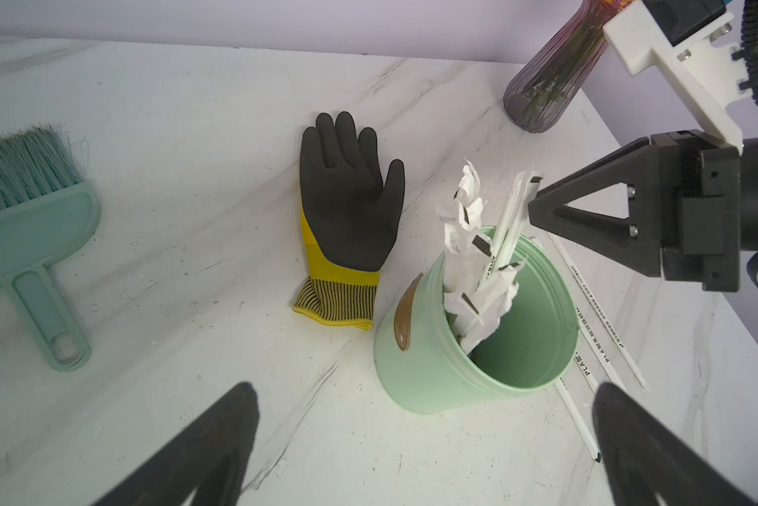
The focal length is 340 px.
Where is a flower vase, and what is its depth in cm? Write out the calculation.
Pixel: (541, 90)
Opposite edges: (547, 43), (588, 73)
Apparent span = √((588 - 547)² + (73 - 43)²) = 51 px
Real span ≈ 7.5 cm
Depth = focal length · real span / apparent span = 340 · 7.5 / 51 = 50.0 cm
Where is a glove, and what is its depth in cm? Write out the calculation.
Pixel: (351, 207)
Opposite edges: (345, 325), (354, 125)
Apparent span = √((354 - 345)² + (325 - 125)²) = 200 px
Real span ≈ 22.1 cm
Depth = focal length · real span / apparent span = 340 · 22.1 / 200 = 37.6 cm
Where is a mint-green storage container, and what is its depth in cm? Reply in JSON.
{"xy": [429, 376], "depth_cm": 23.5}
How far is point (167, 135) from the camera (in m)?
0.35
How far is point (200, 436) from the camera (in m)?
0.07
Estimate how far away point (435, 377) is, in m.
0.23
